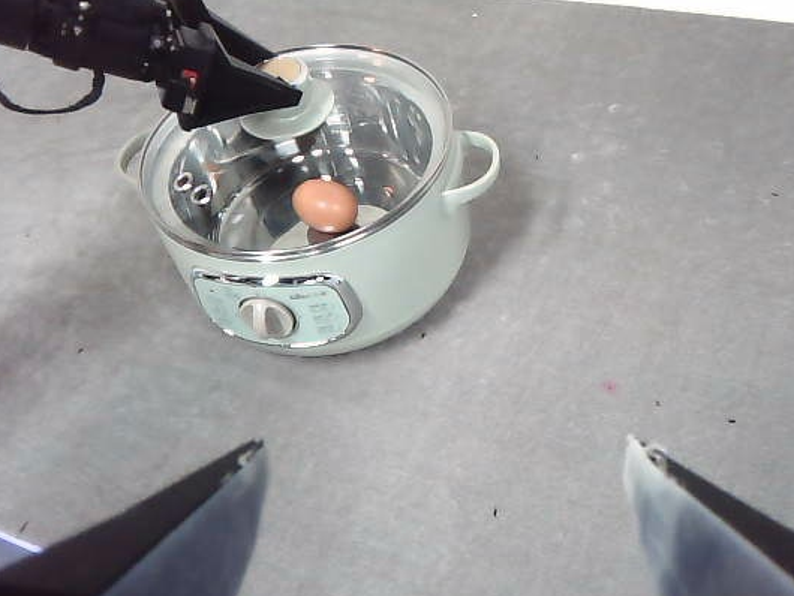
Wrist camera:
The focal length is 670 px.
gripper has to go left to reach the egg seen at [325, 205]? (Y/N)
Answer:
Y
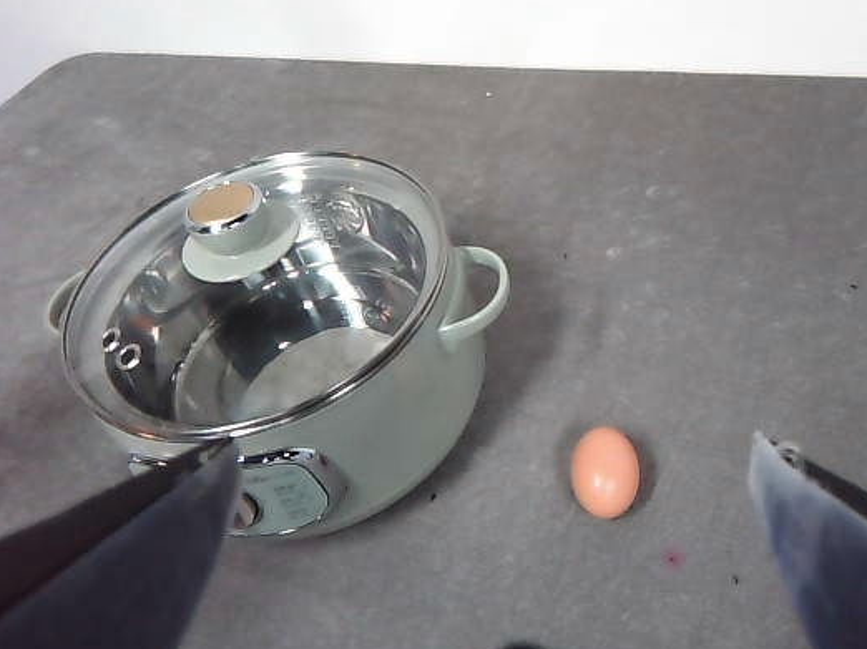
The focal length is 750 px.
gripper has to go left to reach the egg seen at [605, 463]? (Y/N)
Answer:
N
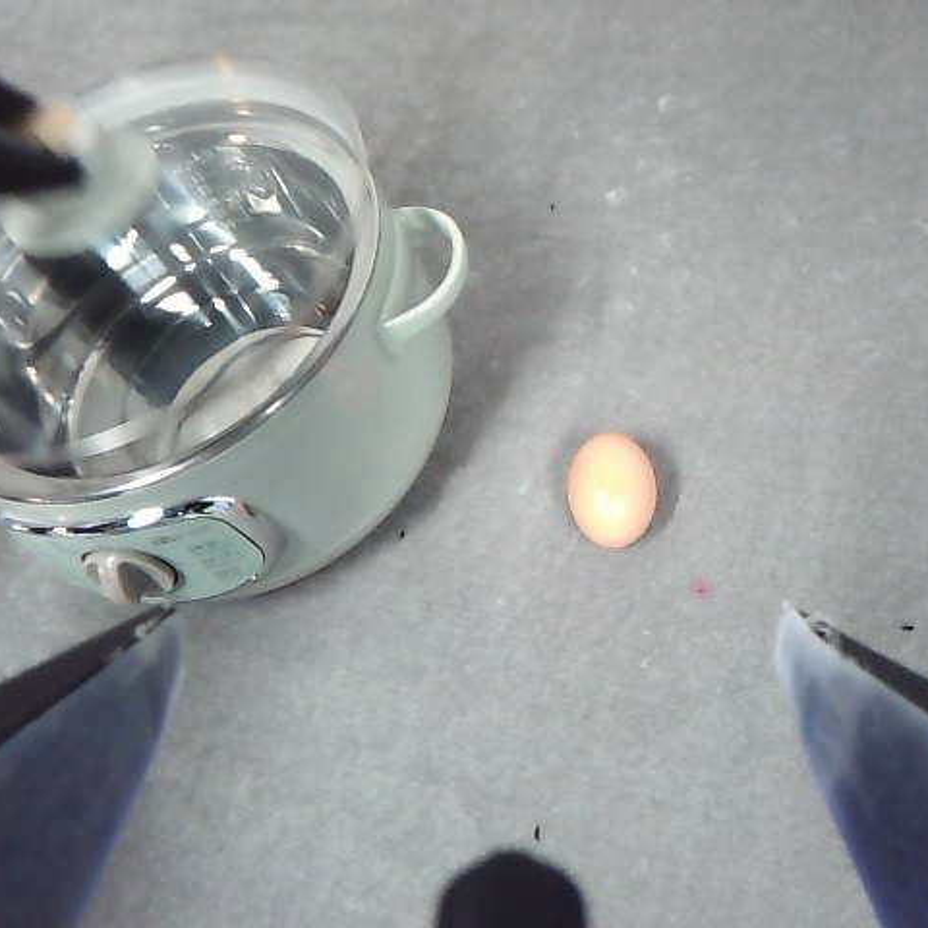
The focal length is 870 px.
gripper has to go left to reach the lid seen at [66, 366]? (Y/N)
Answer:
Y
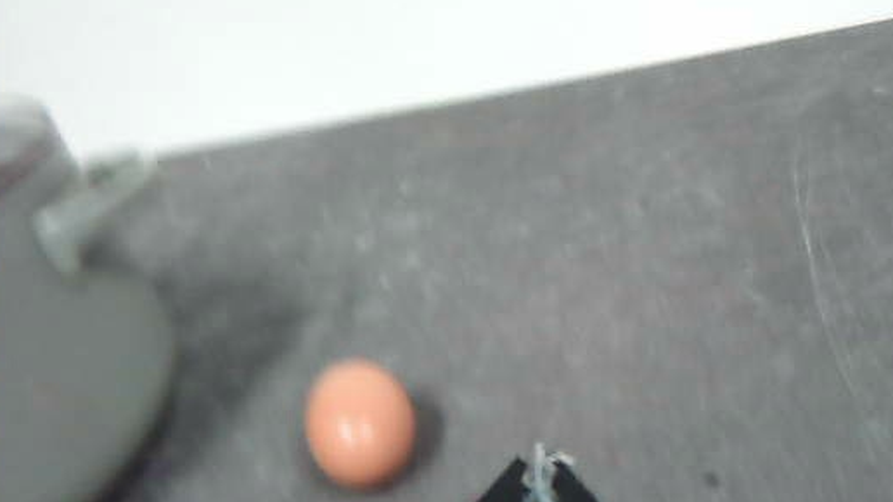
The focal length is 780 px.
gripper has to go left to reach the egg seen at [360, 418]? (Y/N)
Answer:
Y
